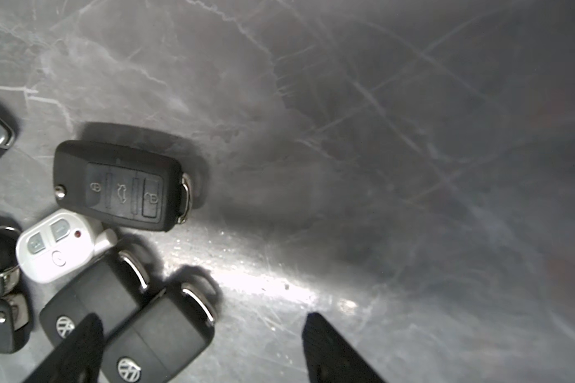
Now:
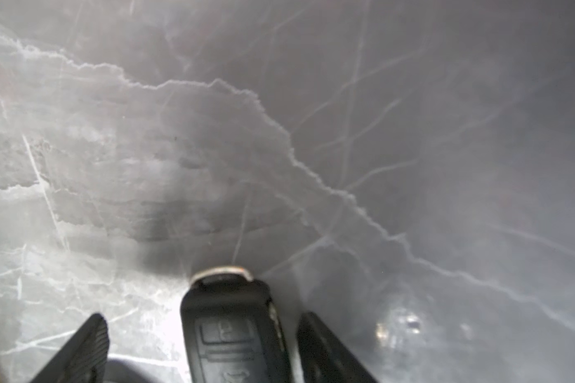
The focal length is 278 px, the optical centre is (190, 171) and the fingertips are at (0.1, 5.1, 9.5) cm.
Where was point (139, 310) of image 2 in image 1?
[1, 43]
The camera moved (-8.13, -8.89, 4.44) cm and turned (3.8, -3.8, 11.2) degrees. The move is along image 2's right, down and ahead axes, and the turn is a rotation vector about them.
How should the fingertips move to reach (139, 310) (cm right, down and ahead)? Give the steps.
Match in image 1: (1, 43)
Lens distortion: small, but non-square pixels can throw off triangulation
Depth by eye ≈ 11.7 cm
Right of the camera ≈ -2.2 cm
Down from the camera ≈ 5.5 cm
From the fingertips = (right, down, depth) - fingertips = (-2.2, 5.5, 11.7) - (0.1, 5.1, 9.5) = (-2.3, 0.4, 2.2) cm
Between the fingers? no
